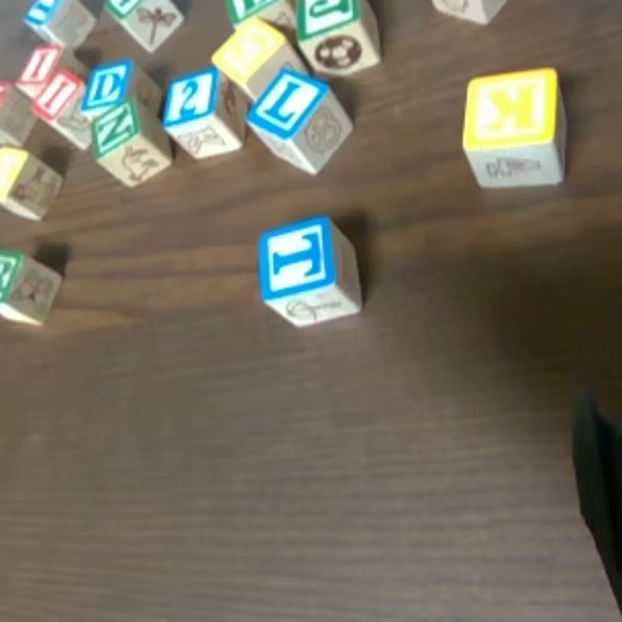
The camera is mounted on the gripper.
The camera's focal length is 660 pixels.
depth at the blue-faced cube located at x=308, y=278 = 24.6 centimetres
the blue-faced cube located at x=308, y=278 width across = 3.9 centimetres
